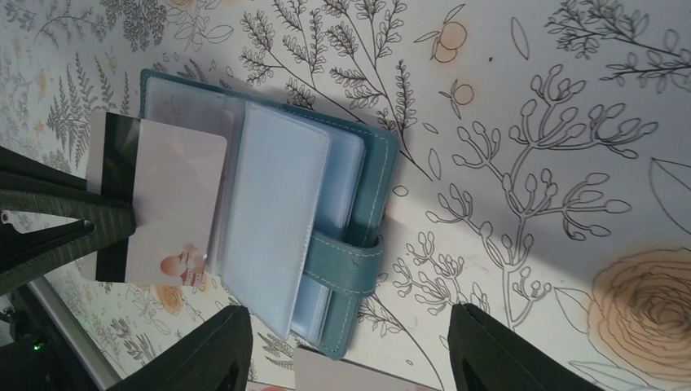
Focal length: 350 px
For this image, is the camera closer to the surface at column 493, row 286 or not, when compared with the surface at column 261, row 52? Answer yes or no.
Yes.
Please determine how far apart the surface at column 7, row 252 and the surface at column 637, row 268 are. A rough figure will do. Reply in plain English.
A string stretched from the surface at column 7, row 252 to the surface at column 637, row 268 would measure 24 cm.
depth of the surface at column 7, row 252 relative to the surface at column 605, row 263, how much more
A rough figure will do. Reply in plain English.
Depth-wise, the surface at column 7, row 252 exceeds the surface at column 605, row 263 by 5 cm.
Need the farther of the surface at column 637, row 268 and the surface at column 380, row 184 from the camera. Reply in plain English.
Measured from the camera, the farther of the surface at column 637, row 268 and the surface at column 380, row 184 is the surface at column 380, row 184.
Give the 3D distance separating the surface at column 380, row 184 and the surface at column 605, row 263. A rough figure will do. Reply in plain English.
The surface at column 380, row 184 and the surface at column 605, row 263 are 8 cm apart.
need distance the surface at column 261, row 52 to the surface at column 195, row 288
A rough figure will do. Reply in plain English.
In the real scene, the surface at column 261, row 52 and the surface at column 195, row 288 are separated by 15 cm, point to point.
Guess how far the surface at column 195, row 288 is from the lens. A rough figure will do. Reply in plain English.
The surface at column 195, row 288 appears at a camera distance of 22 cm.
